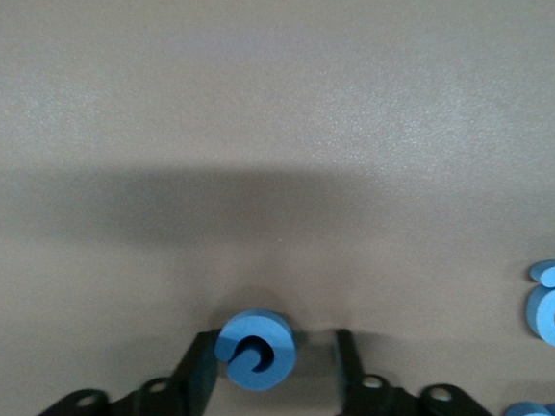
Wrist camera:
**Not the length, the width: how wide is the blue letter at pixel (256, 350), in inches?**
1.1 inches.

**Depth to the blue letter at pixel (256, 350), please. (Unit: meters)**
0.144 meters.

